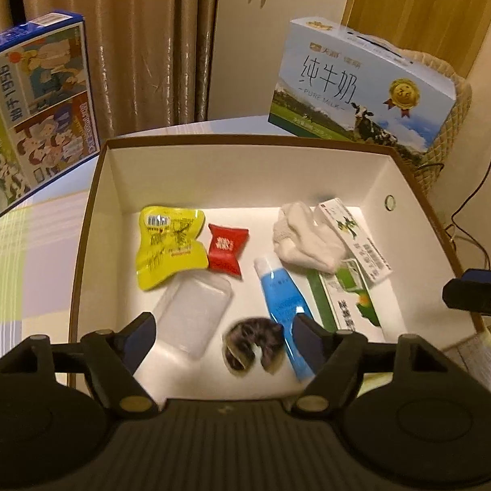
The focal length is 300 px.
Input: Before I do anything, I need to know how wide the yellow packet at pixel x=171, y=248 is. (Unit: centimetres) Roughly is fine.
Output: Close to 7 cm.
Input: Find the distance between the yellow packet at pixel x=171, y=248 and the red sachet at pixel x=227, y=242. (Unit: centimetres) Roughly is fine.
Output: The distance is about 6 cm.
